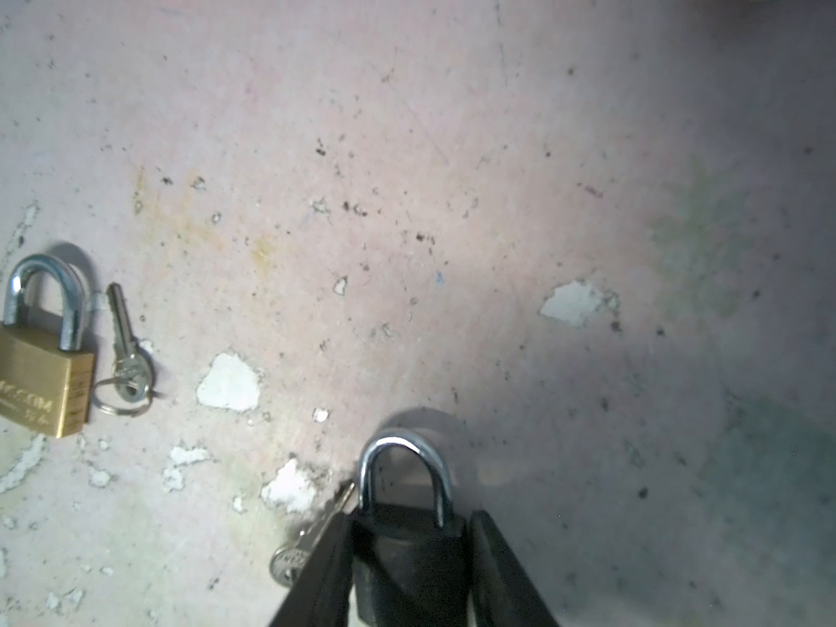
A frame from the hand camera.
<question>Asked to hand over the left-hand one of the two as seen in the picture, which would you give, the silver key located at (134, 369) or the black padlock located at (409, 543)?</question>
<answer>The silver key.</answer>
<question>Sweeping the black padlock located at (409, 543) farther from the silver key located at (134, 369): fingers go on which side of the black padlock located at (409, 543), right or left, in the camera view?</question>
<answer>Left.</answer>
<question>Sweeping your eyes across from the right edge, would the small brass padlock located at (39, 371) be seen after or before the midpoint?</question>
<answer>After.</answer>
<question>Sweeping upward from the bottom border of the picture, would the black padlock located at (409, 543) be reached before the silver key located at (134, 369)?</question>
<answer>Yes.</answer>
